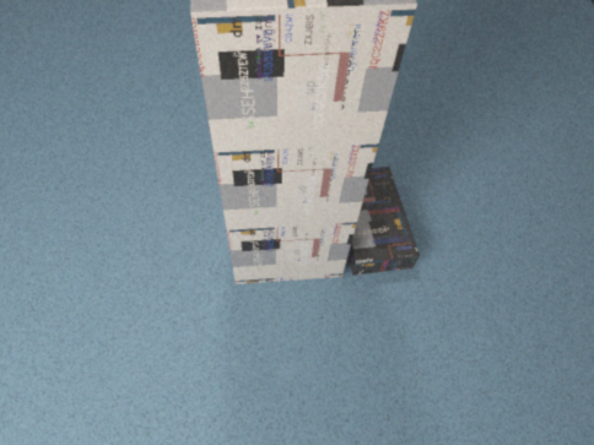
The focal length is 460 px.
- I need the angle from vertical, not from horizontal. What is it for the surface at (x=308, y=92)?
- 0°
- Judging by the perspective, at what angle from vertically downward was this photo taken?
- 33°
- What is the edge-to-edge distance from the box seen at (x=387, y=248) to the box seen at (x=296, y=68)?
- 0.5 centimetres
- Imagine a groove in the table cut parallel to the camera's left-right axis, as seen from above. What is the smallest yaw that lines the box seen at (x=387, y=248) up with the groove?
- 81°
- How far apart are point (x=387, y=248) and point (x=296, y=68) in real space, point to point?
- 21.4 centimetres
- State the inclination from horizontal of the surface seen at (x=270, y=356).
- 0°
